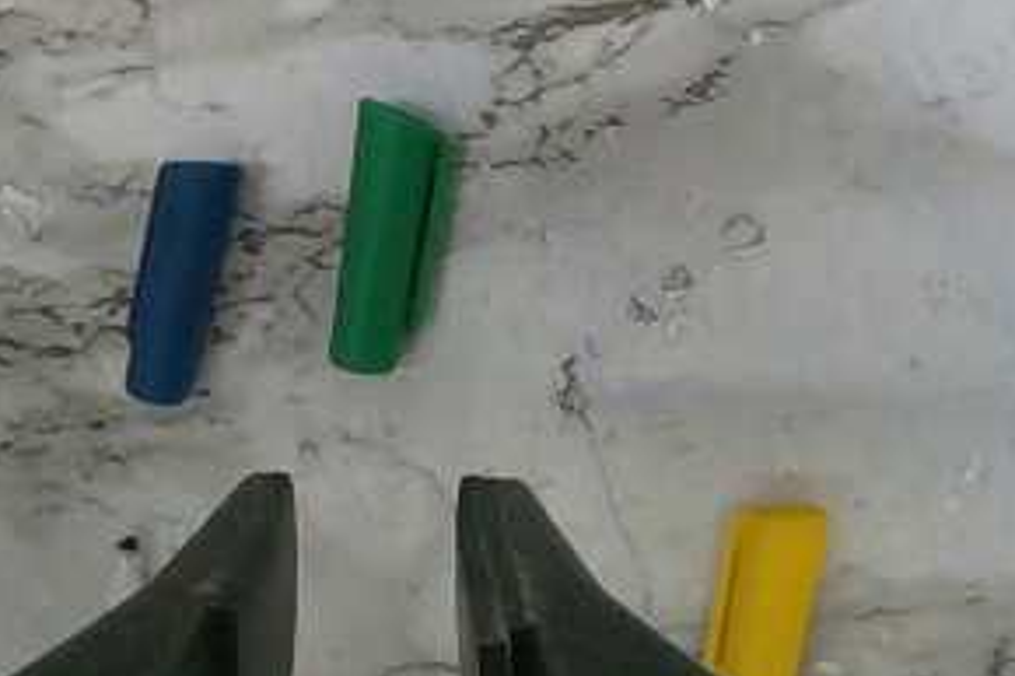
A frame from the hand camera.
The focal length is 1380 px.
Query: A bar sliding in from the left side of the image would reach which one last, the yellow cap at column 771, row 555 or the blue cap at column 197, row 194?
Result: the yellow cap
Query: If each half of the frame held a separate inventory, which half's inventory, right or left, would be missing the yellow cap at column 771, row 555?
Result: left
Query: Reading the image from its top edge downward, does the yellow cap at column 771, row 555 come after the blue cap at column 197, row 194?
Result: yes
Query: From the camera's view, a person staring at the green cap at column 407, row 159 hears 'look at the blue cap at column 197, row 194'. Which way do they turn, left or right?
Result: left
